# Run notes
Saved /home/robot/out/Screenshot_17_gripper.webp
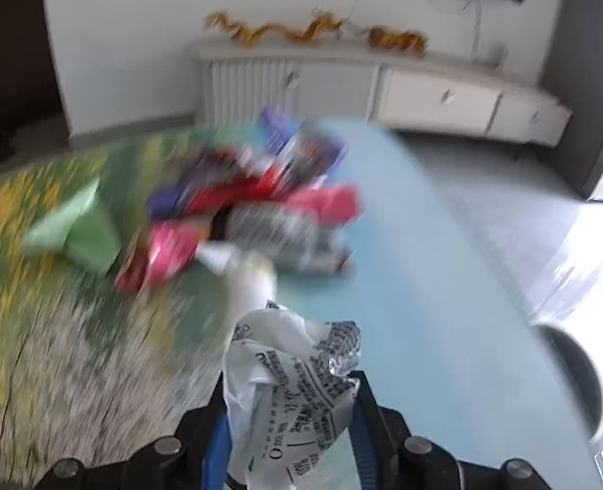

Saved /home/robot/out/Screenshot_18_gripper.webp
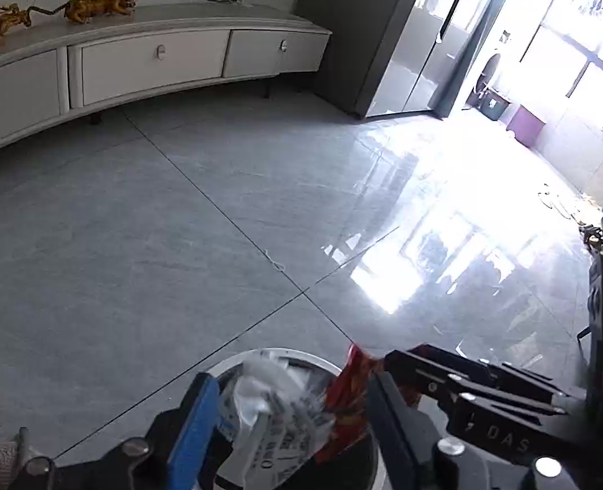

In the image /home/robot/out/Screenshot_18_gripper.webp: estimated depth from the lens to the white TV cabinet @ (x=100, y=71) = 86 cm
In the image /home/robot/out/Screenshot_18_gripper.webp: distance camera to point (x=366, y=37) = 138 cm
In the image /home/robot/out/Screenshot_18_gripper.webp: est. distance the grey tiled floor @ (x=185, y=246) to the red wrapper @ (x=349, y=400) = 68 cm
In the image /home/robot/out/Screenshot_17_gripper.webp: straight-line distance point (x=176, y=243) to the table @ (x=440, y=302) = 20 cm
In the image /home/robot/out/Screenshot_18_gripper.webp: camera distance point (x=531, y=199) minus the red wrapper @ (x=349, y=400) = 163 cm
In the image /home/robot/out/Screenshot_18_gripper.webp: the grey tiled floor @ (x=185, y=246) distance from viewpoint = 81 cm
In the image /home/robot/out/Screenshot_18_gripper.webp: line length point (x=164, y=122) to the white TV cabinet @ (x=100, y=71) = 35 cm
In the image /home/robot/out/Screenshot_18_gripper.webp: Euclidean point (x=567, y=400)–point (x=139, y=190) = 100 cm
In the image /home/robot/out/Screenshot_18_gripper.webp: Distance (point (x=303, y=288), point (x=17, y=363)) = 67 cm
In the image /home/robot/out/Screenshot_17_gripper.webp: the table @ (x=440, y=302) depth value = 24 cm
